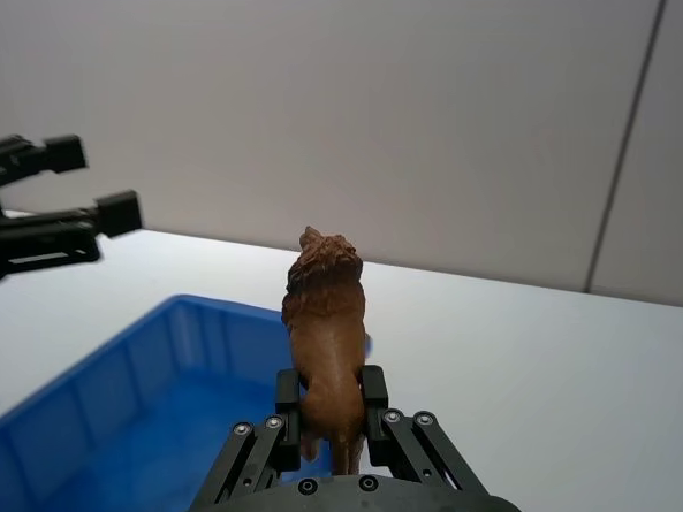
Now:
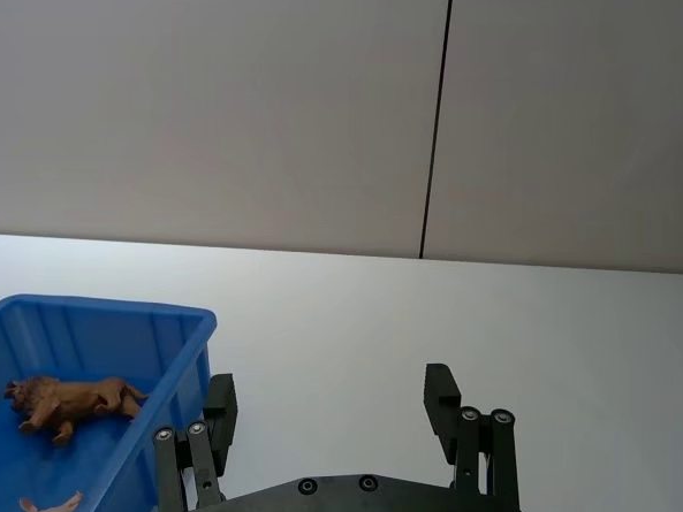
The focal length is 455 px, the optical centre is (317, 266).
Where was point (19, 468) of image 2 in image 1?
[173, 463]
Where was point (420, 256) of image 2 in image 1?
[587, 289]
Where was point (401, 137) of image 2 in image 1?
[578, 155]
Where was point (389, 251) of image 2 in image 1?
[549, 281]
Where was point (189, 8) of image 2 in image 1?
[356, 21]
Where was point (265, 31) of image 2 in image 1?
[433, 41]
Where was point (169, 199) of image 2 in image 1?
[316, 210]
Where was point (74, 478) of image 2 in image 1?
hidden
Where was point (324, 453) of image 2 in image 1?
hidden
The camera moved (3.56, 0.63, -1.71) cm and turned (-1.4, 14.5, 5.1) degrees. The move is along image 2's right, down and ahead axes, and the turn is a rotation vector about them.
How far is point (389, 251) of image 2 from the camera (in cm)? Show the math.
In image 1: (549, 281)
Lens distortion: small
Corrected for the turn = (549, 281) rotated by (1.4, -14.5, -5.1) degrees = (418, 255)
Disparity in x = 418 − 389 = 29 px
Pixels from centre = 418 − 317 = 101 px
Depth = (focal length × move right − pixels from centre × move ahead) ÷ disparity = (455 × 3.56 − 101 × (-1.71)) ÷ 29 = (1619.8 − (-172.71)) ÷ 29 = 1792.51 ÷ 29 = 61.8 cm
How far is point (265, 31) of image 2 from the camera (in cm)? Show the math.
In image 1: (433, 41)
Lens distortion: small
Corrected for the turn = (433, 41) rotated by (1.4, -14.5, -5.1) degrees = (296, 29)
Disparity in x = 296 − 265 = 31 px
Pixels from centre = 296 − 317 = -21 px
Depth = (focal length × move right − pixels from centre × move ahead) ÷ disparity = (455 × 3.56 − (-21) × (-1.71)) ÷ 31 = (1619.8 − 35.91) ÷ 31 = 1583.89 ÷ 31 = 51.1 cm
